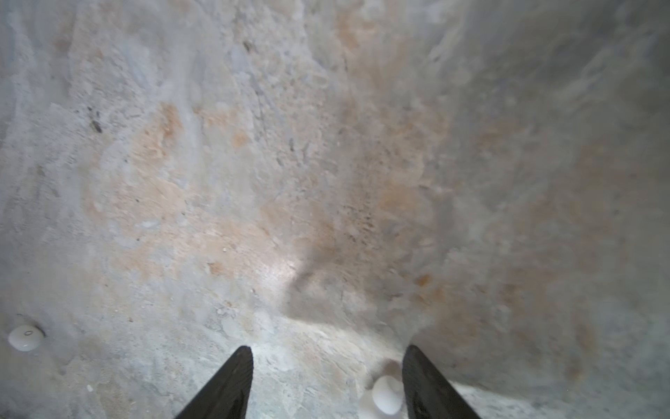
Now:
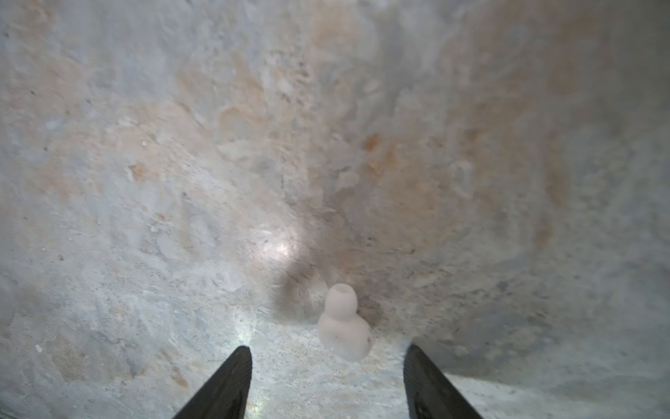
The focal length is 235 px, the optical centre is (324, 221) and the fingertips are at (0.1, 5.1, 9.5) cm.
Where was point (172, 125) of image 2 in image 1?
[251, 241]
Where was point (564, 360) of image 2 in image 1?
out of view
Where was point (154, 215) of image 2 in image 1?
[223, 302]
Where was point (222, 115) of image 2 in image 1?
[296, 241]
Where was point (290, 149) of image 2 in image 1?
[352, 273]
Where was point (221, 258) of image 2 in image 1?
[278, 343]
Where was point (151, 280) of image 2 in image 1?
[210, 350]
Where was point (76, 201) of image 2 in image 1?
[155, 280]
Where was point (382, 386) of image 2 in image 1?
out of view
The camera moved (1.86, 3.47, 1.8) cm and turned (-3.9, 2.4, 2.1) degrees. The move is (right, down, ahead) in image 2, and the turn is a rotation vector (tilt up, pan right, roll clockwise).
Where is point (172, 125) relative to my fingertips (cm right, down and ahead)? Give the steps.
In image 1: (251, 241)
Lens distortion: small, but non-square pixels can throw off triangulation
Depth ≈ 8.5 cm
Right of the camera ≈ -5.5 cm
Down from the camera ≈ -3.3 cm
From the fingertips = (right, down, depth) - fingertips = (-5.5, -3.3, 8.5) - (0.1, 5.1, 9.5) = (-5.6, -8.4, -1.0) cm
Would closing now pinch that exact spot? no
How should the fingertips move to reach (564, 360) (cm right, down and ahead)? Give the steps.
In image 1: out of view, so can't triangulate
Depth ≈ 8.0 cm
Right of the camera ≈ 8.2 cm
Down from the camera ≈ 4.4 cm
From the fingertips = (right, down, depth) - fingertips = (8.2, 4.4, 8.0) - (0.1, 5.1, 9.5) = (8.1, -0.7, -1.5) cm
Would closing now pinch that exact spot? no
